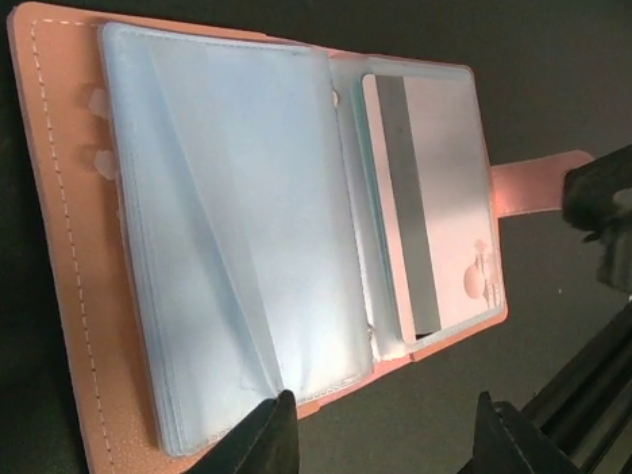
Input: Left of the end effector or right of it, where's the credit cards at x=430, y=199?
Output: Relative to the end effector, the credit cards at x=430, y=199 falls on the right.
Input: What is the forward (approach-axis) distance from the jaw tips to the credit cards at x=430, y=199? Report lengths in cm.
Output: The axial distance from the jaws to the credit cards at x=430, y=199 is 9.8 centimetres.
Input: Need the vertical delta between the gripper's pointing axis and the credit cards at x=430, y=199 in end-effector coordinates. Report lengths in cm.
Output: The TCP, moving up or down in the tool frame to center on the credit cards at x=430, y=199, needs to go 0.7 centimetres up.
